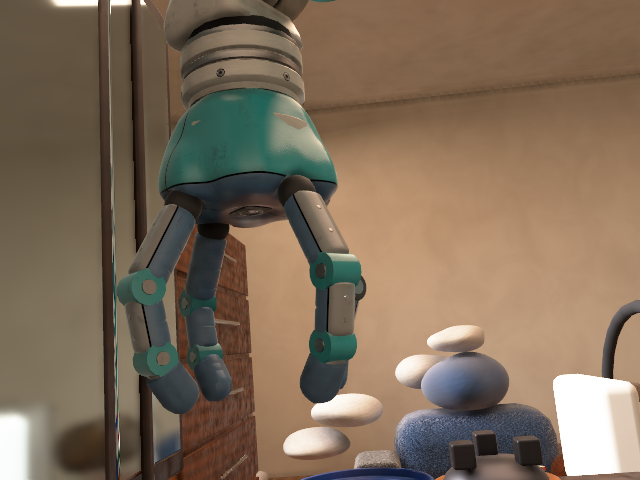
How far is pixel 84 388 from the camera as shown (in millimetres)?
425

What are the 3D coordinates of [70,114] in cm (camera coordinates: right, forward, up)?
(-18.4, 44.3, 9.3)

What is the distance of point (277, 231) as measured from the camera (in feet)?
15.412

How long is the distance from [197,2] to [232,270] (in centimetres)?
248.2

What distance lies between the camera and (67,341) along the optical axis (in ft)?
1.338

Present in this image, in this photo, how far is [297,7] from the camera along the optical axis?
0.314 m

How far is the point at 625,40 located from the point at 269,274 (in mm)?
3016

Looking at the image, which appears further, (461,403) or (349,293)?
(461,403)

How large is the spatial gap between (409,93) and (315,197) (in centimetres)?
462.5

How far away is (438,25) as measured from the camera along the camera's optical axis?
369.4 centimetres

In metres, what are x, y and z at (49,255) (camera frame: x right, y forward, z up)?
(-0.178, 0.395, -0.010)

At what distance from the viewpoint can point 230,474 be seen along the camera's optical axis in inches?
92.62

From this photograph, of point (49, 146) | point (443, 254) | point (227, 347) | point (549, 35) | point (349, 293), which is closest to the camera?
point (349, 293)

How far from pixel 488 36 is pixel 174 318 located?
3.760 m

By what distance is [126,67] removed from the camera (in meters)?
0.552

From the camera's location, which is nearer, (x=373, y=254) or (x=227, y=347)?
(x=227, y=347)

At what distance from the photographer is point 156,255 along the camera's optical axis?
241mm

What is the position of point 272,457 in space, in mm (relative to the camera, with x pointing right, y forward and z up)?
(-350, 4414, -1602)

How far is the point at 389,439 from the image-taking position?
4.361 metres

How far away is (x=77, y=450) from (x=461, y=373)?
2854 mm

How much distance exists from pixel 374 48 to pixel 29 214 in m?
3.791

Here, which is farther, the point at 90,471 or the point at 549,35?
the point at 549,35

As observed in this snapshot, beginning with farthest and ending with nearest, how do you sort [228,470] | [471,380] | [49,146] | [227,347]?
[471,380] > [227,347] > [228,470] > [49,146]
